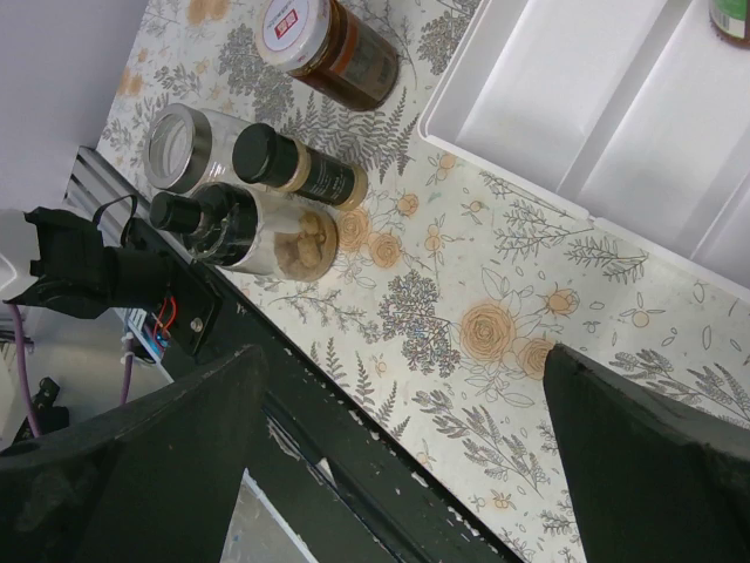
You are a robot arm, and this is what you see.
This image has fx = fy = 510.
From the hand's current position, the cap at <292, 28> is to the left.
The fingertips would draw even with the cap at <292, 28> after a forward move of 26.7 cm.
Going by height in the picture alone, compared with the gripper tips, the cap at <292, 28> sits higher.
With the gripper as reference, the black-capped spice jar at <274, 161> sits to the left.
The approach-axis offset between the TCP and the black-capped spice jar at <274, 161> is 19.4 cm.
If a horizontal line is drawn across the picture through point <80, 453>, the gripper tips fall above it.
